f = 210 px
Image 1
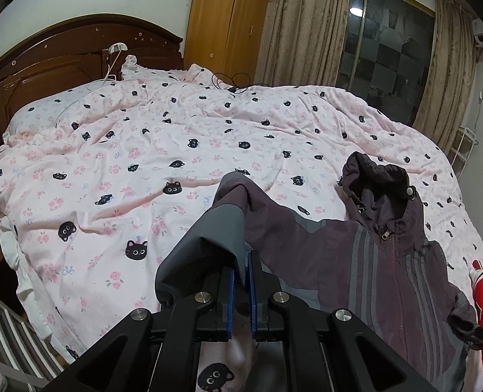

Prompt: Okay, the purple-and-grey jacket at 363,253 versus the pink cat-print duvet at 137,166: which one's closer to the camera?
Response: purple-and-grey jacket

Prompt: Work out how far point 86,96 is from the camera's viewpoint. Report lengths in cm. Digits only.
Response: 54.5

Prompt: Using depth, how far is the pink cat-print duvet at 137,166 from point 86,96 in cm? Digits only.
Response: 52.7

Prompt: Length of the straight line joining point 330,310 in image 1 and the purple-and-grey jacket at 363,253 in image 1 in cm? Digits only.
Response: 11.2

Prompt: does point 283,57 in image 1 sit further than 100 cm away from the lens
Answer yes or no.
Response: yes

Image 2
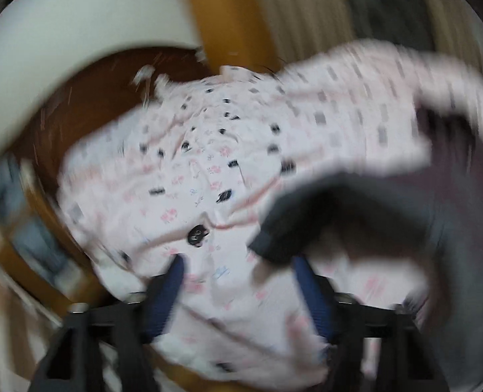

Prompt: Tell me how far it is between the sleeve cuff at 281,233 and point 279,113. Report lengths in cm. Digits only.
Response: 54.1

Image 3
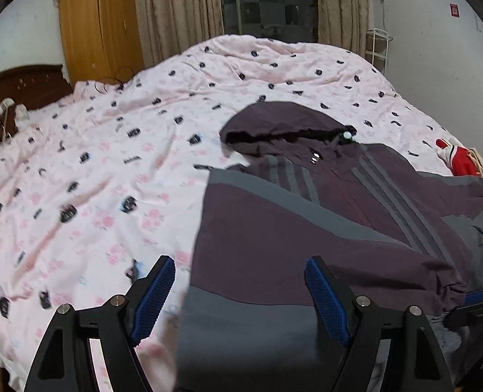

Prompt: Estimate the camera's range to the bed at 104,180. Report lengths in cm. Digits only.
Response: 27.7

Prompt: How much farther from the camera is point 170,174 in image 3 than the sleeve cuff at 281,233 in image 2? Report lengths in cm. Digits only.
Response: 11.7

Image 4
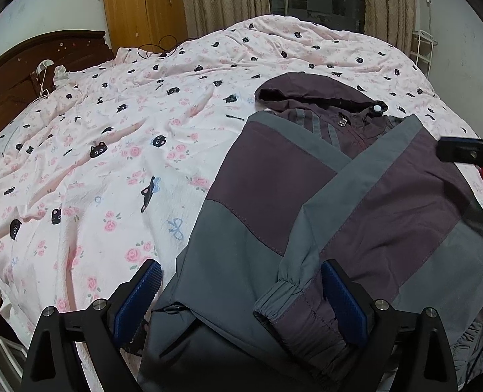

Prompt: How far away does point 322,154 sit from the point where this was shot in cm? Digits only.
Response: 16.9

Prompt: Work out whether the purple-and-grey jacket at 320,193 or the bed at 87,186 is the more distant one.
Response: bed

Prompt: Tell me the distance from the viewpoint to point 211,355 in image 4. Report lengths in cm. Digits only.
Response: 7.9

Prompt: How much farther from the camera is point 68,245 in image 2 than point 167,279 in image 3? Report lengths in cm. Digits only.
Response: 24.8

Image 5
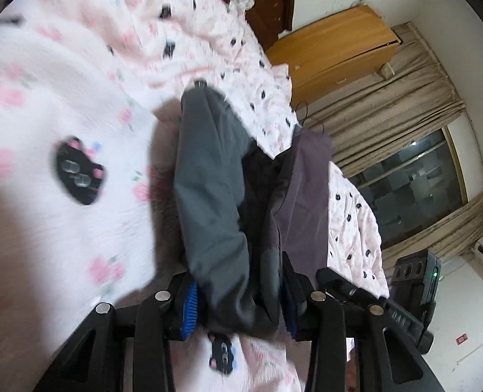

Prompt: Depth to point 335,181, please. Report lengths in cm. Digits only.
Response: 75.8

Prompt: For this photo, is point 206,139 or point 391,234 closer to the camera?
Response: point 206,139

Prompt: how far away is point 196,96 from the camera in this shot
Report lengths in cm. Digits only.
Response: 12.8

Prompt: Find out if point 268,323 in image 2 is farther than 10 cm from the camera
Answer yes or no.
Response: yes

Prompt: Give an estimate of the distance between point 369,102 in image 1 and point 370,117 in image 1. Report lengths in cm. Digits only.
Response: 135.8

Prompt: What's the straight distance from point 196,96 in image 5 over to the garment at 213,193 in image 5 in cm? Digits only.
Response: 7.3

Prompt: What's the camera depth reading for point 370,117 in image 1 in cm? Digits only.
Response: 70.6

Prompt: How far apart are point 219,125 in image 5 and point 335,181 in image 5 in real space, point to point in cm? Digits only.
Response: 73.9

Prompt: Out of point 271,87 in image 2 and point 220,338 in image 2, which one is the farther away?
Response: point 271,87 in image 2

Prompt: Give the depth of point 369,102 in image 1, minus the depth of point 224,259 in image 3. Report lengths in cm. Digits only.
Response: 149.7

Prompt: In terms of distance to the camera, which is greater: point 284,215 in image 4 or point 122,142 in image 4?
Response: point 122,142 in image 4

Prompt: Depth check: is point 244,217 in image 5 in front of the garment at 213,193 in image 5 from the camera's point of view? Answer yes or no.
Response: no

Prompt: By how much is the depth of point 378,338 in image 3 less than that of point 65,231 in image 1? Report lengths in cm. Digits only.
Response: 15.6

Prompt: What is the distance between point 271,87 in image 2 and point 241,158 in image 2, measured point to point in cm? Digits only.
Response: 51.5

